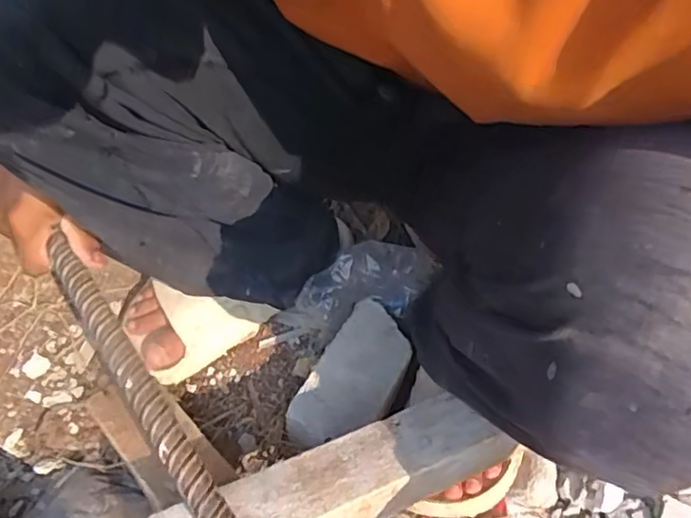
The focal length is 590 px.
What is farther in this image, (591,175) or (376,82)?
(376,82)

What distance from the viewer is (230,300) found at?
607 millimetres

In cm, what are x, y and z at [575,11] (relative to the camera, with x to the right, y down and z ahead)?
(7.5, -8.1, 19.4)

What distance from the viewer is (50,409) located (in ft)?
1.96

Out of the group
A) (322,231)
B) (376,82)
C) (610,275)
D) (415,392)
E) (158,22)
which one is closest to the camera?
(610,275)

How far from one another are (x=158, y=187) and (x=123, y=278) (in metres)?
0.34

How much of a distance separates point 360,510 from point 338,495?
0.064 feet

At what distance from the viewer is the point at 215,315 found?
617 mm

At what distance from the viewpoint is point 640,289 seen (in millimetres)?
185

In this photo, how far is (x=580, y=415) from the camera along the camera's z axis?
0.21 metres

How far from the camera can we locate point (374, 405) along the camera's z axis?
55.5cm

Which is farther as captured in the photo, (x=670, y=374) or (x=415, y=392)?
(x=415, y=392)

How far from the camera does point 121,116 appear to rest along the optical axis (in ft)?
1.03

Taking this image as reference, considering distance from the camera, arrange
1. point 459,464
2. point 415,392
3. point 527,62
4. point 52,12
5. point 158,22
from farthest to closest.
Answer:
point 415,392 > point 459,464 > point 158,22 > point 52,12 > point 527,62

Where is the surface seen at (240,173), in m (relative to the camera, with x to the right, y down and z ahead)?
(-0.074, -0.060, 0.416)

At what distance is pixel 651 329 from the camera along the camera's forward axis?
0.611ft

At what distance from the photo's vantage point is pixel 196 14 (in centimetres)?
32.4

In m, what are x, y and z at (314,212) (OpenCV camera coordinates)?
(-0.032, -0.048, 0.617)

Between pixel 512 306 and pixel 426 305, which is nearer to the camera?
pixel 512 306

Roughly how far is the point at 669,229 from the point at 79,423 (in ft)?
1.88

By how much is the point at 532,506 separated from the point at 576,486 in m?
0.05

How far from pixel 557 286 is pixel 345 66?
23.3 cm

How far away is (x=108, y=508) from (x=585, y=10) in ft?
1.67
